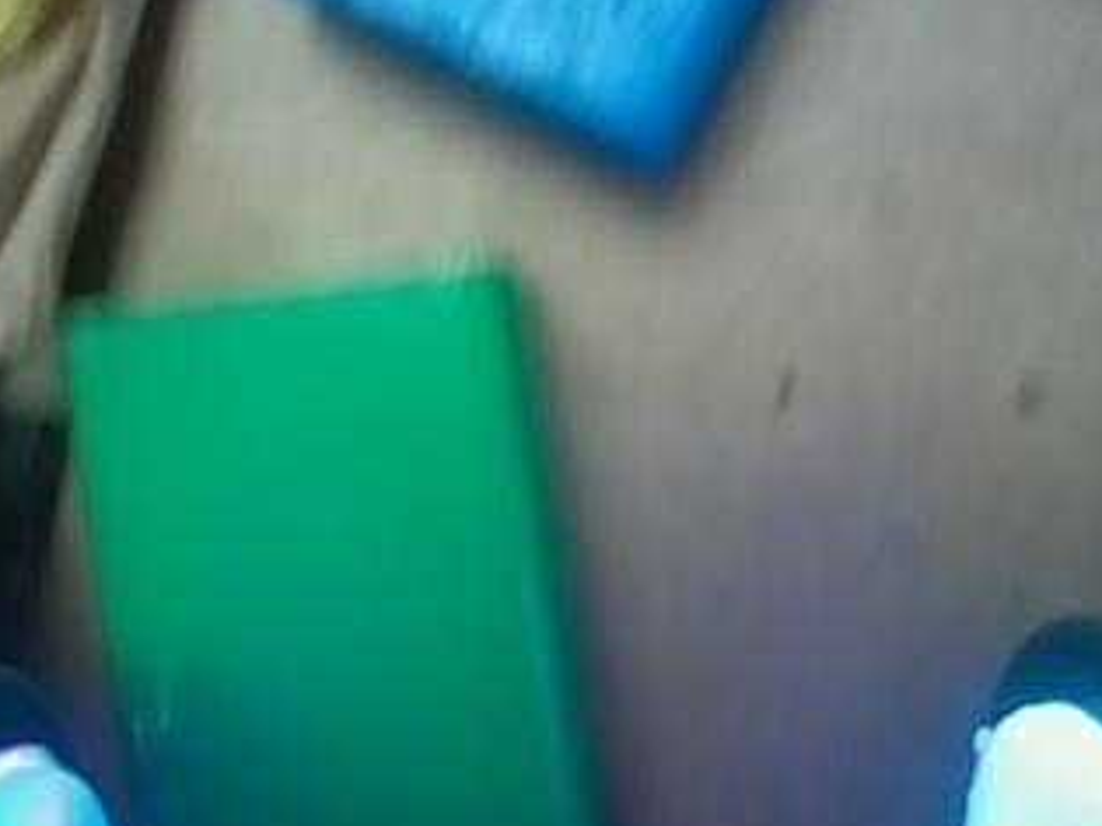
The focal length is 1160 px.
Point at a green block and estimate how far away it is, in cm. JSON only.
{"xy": [306, 467], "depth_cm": 7.2}
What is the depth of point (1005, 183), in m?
0.077
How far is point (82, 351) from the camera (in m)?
0.073
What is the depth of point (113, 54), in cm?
8.2
